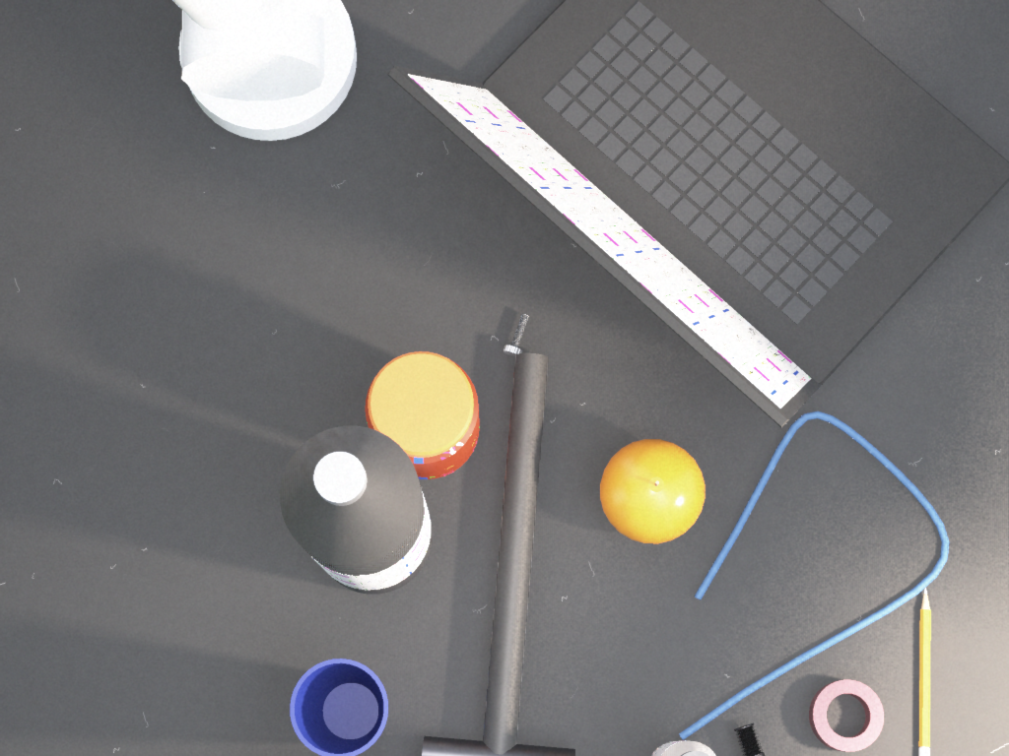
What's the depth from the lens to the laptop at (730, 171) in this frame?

144cm

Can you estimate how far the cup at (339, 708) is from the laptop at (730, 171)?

50cm

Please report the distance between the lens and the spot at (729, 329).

133cm

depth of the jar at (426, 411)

131cm

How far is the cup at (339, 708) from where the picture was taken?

137cm

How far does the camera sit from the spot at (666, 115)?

145cm

